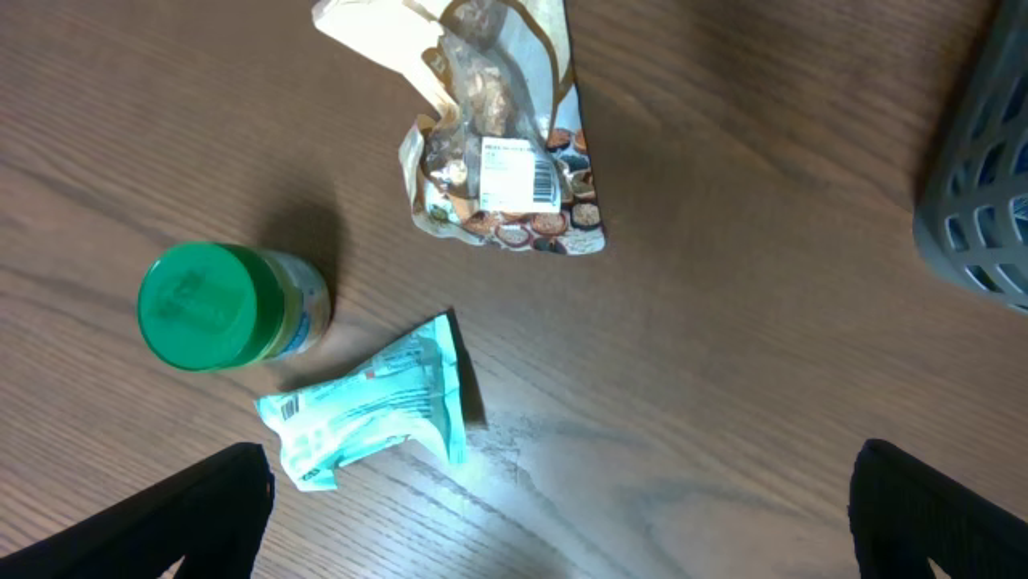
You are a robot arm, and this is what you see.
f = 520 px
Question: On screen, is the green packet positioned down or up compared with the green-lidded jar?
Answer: down

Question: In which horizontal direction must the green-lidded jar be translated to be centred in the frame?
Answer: right

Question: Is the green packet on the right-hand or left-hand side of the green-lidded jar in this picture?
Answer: right

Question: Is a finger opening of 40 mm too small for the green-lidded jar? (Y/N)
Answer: Y

